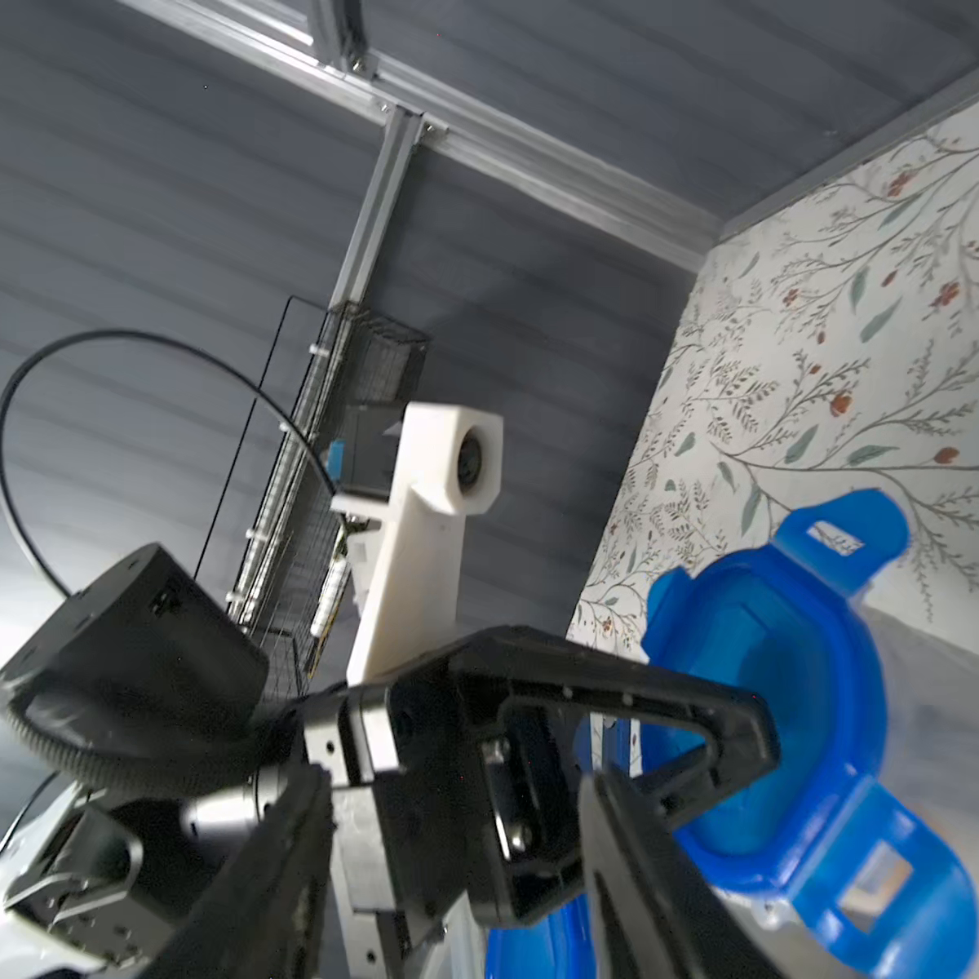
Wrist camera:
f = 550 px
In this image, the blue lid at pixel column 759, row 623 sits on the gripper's right.
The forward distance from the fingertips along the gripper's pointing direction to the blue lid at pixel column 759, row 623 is 6.3 cm.
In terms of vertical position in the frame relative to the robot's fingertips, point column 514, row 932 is further down.
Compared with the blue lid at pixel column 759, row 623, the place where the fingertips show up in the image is lower.
